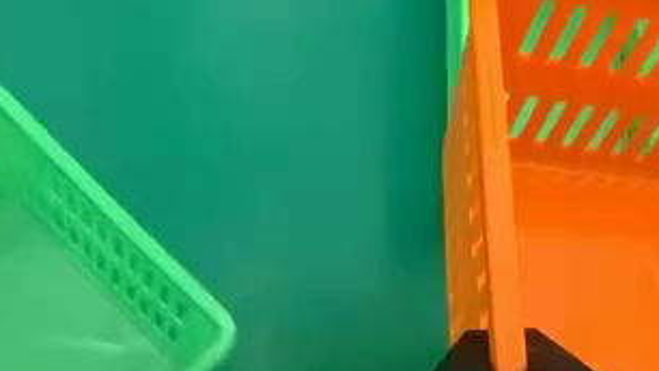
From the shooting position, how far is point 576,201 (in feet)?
0.58

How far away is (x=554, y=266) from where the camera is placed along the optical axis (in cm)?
16.8

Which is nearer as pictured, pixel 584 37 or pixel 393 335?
pixel 584 37

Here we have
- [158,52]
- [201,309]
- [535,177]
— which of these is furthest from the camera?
[158,52]

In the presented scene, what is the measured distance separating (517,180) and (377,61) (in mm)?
157

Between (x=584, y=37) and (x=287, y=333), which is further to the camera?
(x=287, y=333)

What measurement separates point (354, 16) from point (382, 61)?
0.03 meters

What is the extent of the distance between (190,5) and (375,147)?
0.10 m

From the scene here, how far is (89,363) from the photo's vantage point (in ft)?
0.82

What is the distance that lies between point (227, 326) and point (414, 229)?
0.357 feet

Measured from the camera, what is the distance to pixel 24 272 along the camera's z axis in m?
0.26

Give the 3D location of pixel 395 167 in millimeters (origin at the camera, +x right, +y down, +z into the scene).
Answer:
(29, -8, 300)

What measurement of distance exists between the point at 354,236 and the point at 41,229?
0.373ft

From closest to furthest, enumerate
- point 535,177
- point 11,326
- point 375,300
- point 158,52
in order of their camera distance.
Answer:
point 535,177
point 11,326
point 375,300
point 158,52

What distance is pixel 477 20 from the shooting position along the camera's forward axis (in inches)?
4.56

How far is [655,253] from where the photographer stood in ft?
0.57

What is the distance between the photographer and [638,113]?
16.3 cm

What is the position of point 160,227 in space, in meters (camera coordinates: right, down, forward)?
(-0.062, 0.016, 0.273)

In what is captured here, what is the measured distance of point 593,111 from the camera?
163 mm

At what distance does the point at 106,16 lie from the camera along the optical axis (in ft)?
1.00

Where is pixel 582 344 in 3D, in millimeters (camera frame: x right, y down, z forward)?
(61, 38, 160)

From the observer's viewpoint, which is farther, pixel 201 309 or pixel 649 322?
pixel 201 309

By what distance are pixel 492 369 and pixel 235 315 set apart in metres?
0.19
